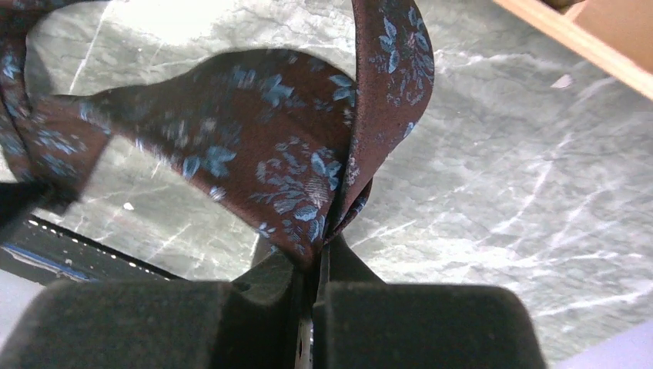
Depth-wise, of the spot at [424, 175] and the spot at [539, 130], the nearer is the spot at [539, 130].
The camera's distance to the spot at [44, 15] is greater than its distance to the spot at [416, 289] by 6.9 in.
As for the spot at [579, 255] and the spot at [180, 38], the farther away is the spot at [579, 255].
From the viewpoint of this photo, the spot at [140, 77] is 8.7 in away.
